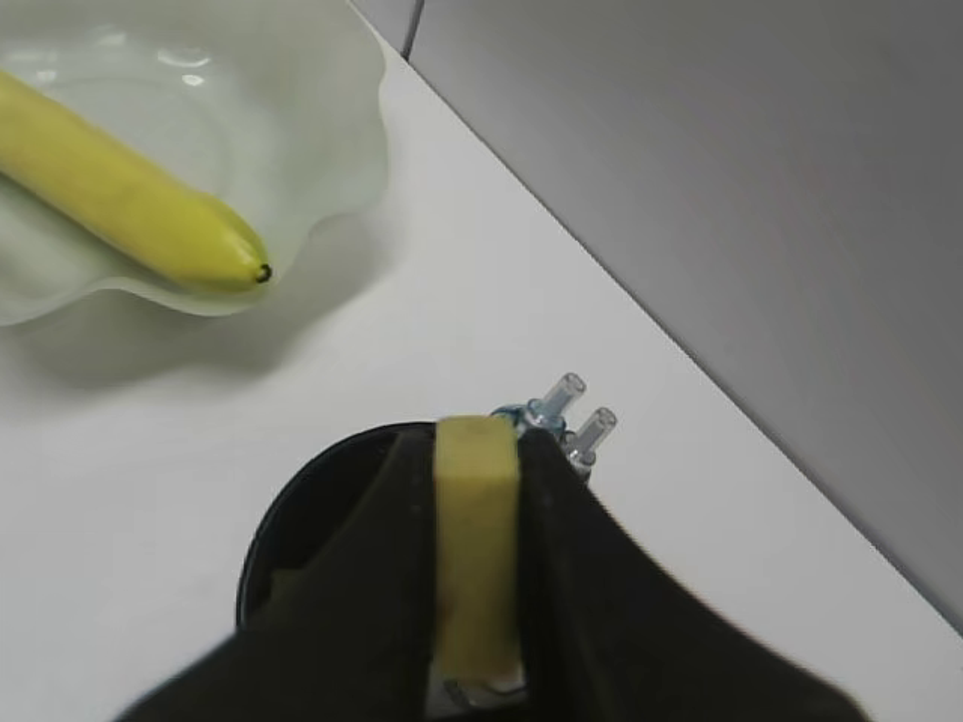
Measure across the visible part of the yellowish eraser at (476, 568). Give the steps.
Actual size ≈ 3.8 cm
Edges: (476, 417), (476, 680)
Size in the image = 680 - 417 = 263 px
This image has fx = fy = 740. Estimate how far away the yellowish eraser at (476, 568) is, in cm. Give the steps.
Distance = focal length · actual size / size in the image = 740 · 3.8 / 263 = 10.7 cm
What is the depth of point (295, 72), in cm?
33.5
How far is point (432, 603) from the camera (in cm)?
10.3
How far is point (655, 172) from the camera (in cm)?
31.7
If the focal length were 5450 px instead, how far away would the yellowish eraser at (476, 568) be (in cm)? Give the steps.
Distance = focal length · actual size / size in the image = 5450 · 3.8 / 263 = 78.7 cm
